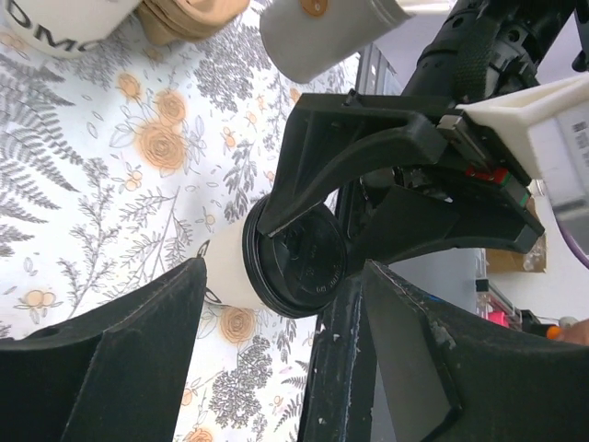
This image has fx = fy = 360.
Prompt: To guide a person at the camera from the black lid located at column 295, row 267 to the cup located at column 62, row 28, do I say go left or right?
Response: Left

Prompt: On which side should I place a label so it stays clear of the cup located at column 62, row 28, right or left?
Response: Right

